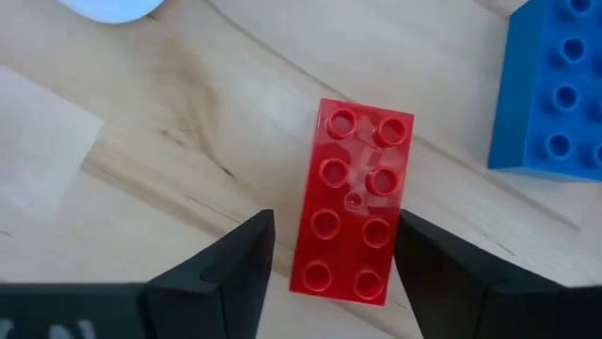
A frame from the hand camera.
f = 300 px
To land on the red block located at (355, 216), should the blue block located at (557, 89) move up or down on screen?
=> down
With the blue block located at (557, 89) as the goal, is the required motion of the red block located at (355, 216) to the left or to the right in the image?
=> right
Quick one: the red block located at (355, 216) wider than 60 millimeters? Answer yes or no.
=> no
